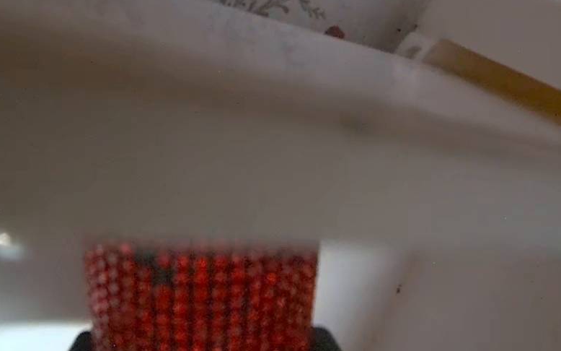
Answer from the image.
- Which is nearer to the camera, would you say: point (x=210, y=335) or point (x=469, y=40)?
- The nearer one is point (x=210, y=335).
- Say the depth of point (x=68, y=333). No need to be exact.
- About 110 mm.
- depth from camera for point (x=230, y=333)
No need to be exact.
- Approximately 74 mm.
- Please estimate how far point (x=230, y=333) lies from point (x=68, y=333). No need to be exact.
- The distance is about 55 mm.
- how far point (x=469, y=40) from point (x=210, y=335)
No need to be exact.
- Around 87 mm.
